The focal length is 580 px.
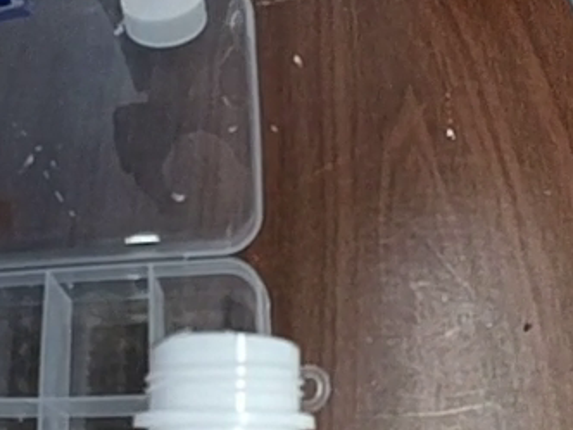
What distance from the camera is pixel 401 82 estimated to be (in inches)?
7.44

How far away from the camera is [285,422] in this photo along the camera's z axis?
0.079 m

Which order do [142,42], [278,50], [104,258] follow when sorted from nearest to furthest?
1. [142,42]
2. [104,258]
3. [278,50]

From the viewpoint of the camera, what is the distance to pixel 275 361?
8.3cm

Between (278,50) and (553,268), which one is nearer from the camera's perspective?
(553,268)

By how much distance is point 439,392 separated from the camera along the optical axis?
0.457 feet

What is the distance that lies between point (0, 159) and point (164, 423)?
3.43 inches

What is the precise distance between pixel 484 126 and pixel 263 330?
0.333 ft

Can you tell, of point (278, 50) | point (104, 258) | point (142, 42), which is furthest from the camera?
point (278, 50)

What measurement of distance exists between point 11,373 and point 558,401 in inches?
5.68

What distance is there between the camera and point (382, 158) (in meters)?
0.173

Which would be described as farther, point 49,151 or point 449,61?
point 449,61

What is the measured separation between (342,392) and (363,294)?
0.027 m

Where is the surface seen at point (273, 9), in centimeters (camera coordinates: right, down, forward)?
(-0.3, -7.5, 20.3)

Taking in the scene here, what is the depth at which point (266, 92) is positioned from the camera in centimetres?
18.3

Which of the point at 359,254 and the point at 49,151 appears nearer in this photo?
the point at 49,151

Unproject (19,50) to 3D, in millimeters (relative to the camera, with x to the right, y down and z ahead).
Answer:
(-58, -38, 118)

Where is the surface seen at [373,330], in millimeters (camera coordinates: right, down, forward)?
(23, 29, 146)

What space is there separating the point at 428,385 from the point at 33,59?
0.123 meters

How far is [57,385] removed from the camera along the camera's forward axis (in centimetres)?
13.1

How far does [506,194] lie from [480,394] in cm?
6.2

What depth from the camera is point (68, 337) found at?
5.46 inches

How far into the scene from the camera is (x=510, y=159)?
0.177 m
